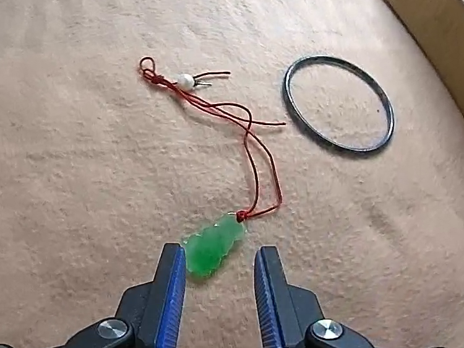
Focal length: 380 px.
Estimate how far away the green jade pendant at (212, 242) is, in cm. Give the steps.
True size ≈ 1.5 cm
Endpoints: (203, 228), (223, 260)
Apparent size = √((223 − 203)² + (260 − 228)²) = 38 px
Distance from the camera = focal length × true size ÷ apparent size = 380 × 1.5 ÷ 38 = 15.0 cm
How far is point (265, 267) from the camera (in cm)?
10.6
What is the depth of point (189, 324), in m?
0.134
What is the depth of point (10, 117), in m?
0.160
